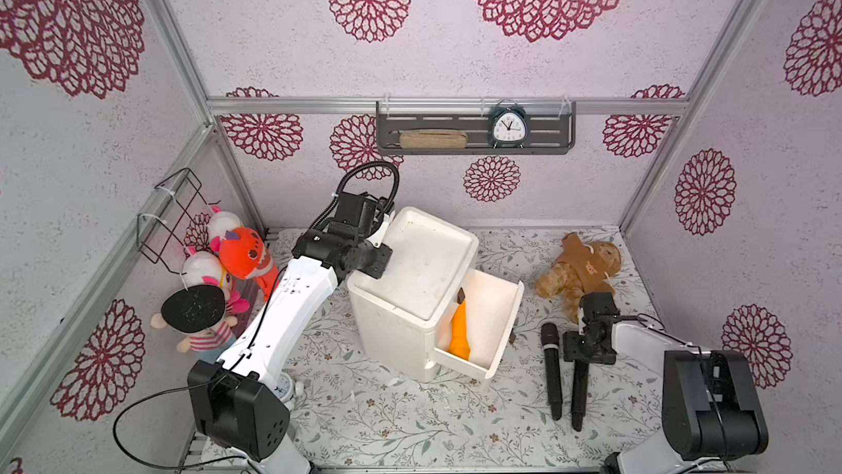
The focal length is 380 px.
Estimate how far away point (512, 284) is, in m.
0.918
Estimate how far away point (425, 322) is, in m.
0.731
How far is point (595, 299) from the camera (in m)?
0.794
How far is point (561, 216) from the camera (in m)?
1.263
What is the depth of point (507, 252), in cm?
118.5
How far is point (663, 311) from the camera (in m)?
1.097
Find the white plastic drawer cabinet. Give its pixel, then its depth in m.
(397, 317), 0.737 m
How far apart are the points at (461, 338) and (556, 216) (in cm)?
63.2
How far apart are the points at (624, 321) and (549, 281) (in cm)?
29.7
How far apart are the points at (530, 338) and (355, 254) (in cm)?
59.1
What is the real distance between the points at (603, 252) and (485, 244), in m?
0.339
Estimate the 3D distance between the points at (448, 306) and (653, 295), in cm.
74.0
